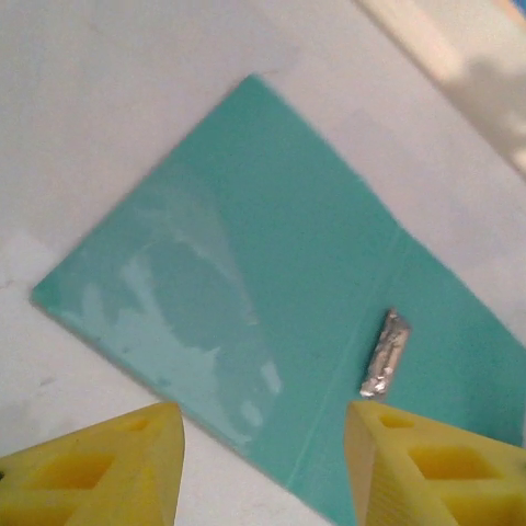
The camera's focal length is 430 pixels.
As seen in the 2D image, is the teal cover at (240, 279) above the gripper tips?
Yes.

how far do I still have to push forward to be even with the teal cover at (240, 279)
Roughly 254 mm ahead of the tips.

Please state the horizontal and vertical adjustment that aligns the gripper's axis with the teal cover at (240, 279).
It's 17 mm to the left and 100 mm down in the gripper's frame.

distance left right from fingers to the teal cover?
17 mm to the left or so.

